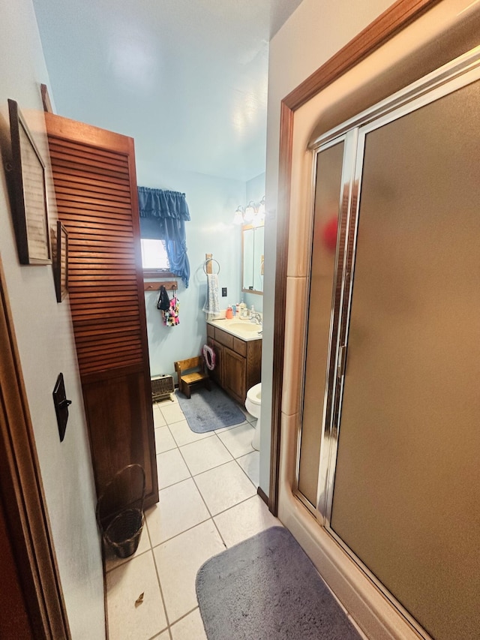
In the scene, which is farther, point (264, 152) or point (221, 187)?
point (221, 187)

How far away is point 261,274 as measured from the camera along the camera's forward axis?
9.71 feet

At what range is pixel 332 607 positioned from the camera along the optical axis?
1.13 meters

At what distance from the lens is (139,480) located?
58.3 inches

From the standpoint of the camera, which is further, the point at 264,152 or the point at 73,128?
the point at 264,152

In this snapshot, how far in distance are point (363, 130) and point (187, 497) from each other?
2.15 meters

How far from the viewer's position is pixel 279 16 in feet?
3.59

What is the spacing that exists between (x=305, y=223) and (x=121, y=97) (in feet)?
4.94

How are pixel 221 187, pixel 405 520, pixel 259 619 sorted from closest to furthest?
pixel 405 520
pixel 259 619
pixel 221 187

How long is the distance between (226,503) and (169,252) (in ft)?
7.79

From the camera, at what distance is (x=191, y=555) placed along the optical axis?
52.6 inches

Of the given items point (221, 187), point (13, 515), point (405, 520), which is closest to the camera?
point (13, 515)

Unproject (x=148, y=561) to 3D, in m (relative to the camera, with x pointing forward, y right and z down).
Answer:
(1.31, -0.47, 1.25)

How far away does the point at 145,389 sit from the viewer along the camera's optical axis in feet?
4.68

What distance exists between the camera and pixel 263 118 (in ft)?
5.96

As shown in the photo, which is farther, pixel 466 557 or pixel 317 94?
pixel 317 94

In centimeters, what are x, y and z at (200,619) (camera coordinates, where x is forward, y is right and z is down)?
(109, -17, 129)

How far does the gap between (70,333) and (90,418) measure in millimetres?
469

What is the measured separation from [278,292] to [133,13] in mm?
1371

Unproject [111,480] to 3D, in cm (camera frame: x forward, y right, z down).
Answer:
(137, -70, 87)

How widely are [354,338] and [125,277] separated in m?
1.11

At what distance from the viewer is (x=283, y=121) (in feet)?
3.78

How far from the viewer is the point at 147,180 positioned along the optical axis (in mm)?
2623
